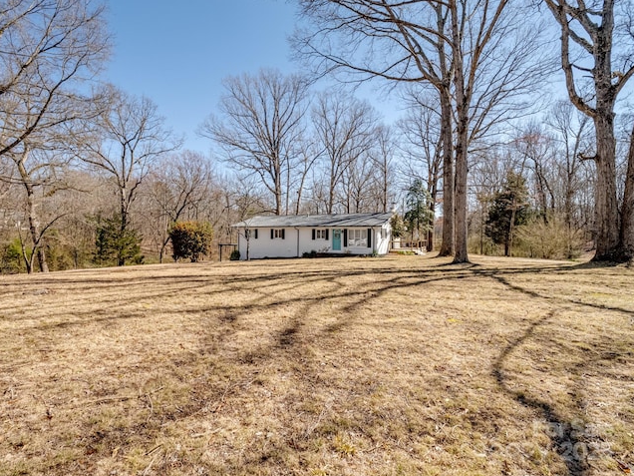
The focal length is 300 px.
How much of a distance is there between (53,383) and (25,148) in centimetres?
1056

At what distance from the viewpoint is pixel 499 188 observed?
84.2 feet

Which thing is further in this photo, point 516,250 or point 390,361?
point 516,250

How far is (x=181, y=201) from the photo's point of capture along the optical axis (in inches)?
1045

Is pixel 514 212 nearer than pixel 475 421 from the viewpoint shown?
No

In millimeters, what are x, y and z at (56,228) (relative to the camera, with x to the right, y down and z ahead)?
(-14580, -559, 16637)

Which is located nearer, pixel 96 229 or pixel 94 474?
pixel 94 474

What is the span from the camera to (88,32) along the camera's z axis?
26.9 feet

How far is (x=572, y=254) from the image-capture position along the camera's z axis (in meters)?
16.9

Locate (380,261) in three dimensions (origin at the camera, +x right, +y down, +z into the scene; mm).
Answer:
(2546, 962, 11979)

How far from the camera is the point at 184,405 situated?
206 cm

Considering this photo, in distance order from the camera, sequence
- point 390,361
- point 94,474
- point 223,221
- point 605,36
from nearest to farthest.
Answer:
1. point 94,474
2. point 390,361
3. point 605,36
4. point 223,221

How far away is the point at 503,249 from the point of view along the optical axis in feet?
80.1

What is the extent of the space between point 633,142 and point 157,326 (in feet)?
36.6

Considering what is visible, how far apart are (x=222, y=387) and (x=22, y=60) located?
1021 centimetres

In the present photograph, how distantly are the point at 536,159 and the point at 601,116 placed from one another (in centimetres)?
2090

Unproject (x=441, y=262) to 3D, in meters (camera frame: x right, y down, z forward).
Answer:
(4.32, 0.87, 10.37)

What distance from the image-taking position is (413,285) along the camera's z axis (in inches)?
243

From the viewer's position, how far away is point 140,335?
3377 mm

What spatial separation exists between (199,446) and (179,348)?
155 cm

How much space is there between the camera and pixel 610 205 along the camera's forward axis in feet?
24.9

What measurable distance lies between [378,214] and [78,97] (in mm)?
16887

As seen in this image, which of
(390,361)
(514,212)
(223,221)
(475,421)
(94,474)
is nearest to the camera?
(94,474)
